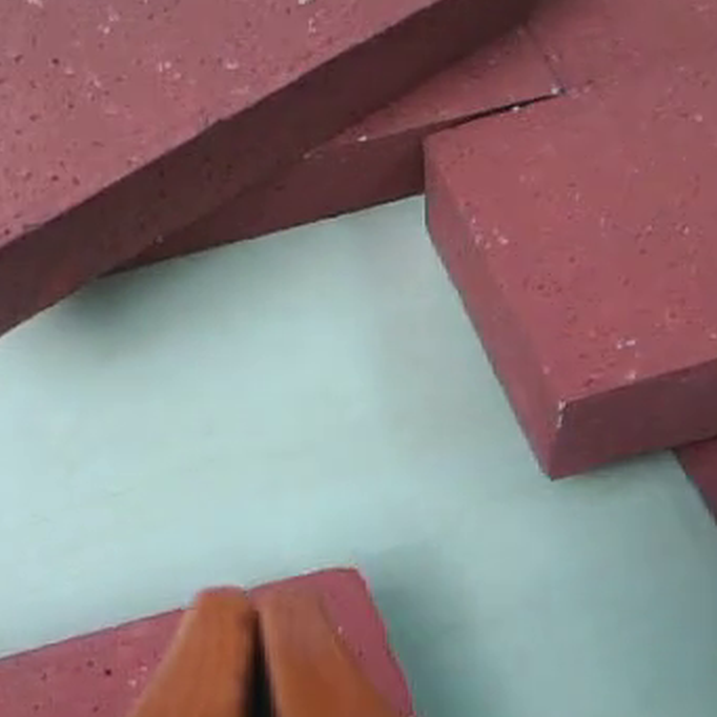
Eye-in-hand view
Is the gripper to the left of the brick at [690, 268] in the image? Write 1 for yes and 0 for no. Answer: 1
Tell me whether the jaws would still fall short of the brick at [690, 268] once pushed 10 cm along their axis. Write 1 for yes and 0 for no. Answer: 1
